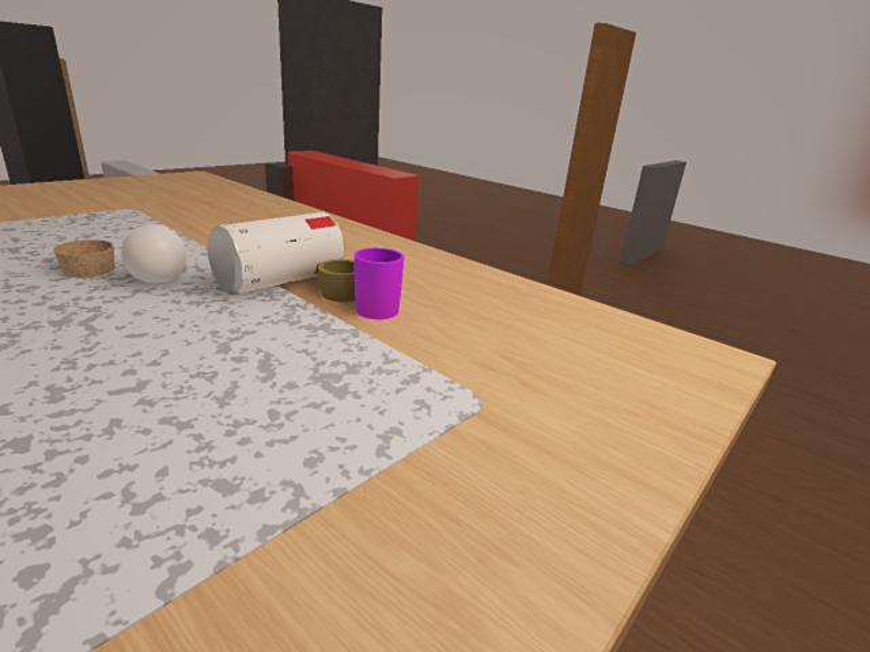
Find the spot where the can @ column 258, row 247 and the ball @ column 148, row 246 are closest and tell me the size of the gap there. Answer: around 0.9 inches
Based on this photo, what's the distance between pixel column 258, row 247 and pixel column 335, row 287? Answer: around 3.1 inches
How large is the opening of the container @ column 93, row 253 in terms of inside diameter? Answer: around 1.9 inches
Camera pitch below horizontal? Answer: around 26°
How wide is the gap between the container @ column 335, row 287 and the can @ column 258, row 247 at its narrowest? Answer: around 0.2 inches
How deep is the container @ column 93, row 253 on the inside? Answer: around 0.7 inches
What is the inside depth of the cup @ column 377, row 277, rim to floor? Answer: around 1.9 inches
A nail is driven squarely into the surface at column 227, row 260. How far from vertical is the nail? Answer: around 89°
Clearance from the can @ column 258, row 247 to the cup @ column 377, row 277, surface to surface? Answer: around 2.3 inches
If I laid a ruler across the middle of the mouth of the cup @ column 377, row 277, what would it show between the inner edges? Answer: around 1.6 inches
